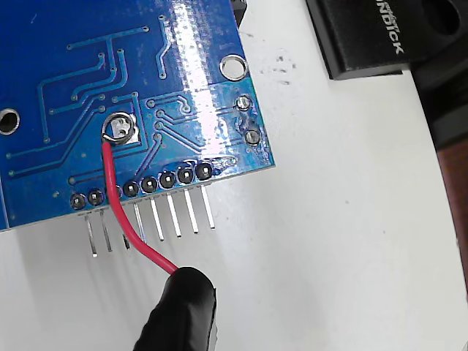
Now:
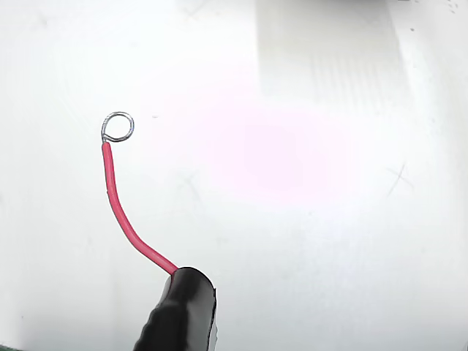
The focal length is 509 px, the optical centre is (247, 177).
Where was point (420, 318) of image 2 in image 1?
out of view
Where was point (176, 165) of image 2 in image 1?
out of view
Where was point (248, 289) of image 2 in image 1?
out of view
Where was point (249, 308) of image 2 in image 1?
out of view
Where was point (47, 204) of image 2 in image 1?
out of view
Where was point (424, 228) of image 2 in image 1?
out of view
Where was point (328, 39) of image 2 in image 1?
out of view
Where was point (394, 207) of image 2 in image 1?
out of view
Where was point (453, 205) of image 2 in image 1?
out of view
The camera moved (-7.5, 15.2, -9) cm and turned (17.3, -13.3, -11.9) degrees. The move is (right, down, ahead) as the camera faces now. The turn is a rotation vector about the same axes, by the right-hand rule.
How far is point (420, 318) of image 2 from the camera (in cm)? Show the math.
Match in image 1: out of view, so can't triangulate
Depth by eye ~ 15.3 cm
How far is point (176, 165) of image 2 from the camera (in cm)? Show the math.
Match in image 1: out of view, so can't triangulate
Depth by eye ~ 17.3 cm
